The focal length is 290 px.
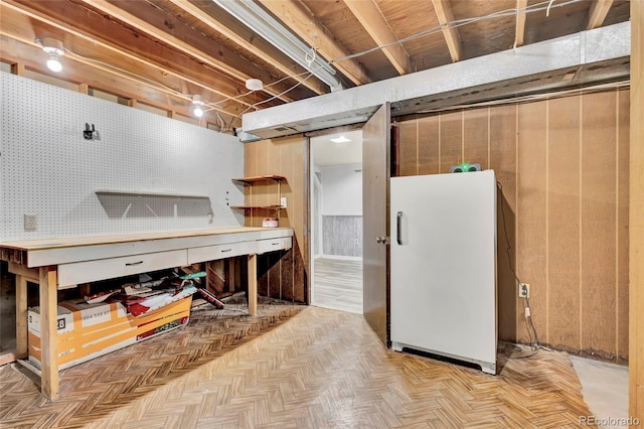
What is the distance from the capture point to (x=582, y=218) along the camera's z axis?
2279 mm

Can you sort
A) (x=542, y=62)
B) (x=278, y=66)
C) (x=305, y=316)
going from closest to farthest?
(x=542, y=62) → (x=278, y=66) → (x=305, y=316)

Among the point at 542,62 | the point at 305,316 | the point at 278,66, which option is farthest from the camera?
the point at 305,316

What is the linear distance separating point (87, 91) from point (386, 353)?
3459 mm

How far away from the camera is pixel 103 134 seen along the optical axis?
2.65 m

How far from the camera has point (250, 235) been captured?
311cm

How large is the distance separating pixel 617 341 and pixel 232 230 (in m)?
3.51

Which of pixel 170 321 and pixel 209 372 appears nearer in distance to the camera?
pixel 209 372

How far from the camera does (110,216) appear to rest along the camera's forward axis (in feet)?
8.93

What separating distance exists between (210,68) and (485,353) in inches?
138

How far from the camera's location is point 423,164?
2.87 meters

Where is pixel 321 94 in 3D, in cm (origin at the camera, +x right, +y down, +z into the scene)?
(-1, -128, 308)

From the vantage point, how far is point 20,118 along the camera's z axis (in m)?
2.19

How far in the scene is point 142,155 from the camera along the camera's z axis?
2.95 metres

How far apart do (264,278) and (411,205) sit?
243 cm

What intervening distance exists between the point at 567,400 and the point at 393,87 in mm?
2542

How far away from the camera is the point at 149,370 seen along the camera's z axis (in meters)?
2.12

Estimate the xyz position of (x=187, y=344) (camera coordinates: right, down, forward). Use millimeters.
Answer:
(-1177, 1142, 2525)

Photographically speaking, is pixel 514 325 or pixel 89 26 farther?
pixel 514 325

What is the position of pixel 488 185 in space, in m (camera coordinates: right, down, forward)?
(1.17, -0.20, 2.03)

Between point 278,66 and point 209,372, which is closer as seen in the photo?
point 209,372

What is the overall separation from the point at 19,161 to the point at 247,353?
7.49 feet

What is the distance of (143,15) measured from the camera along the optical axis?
2.01 m
